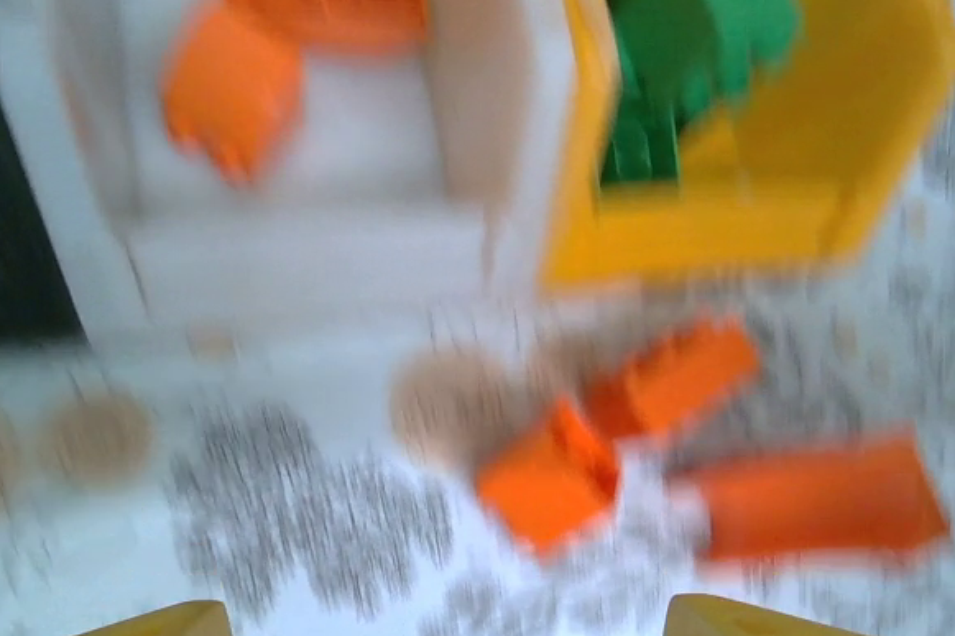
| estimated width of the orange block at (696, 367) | 2.5 cm. |
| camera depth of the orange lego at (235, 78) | 17.9 cm. |
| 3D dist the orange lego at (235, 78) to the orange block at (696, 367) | 15.9 cm. |
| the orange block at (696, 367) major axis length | 5.4 cm. |
